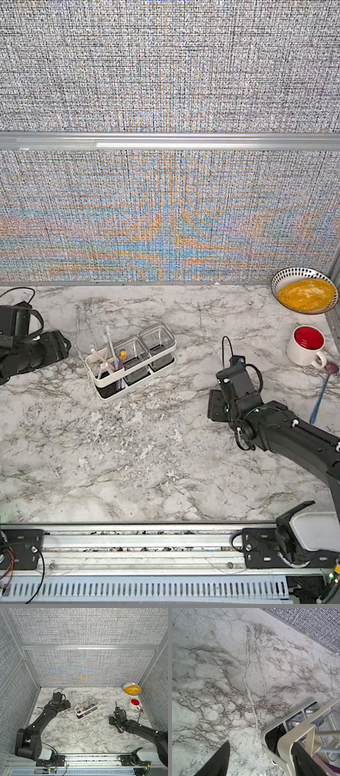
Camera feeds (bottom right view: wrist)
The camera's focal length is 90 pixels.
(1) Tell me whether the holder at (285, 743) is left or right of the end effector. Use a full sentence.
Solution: To center on the holder at (285, 743), the arm must translate right.
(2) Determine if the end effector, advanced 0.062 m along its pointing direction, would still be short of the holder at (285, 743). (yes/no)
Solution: No
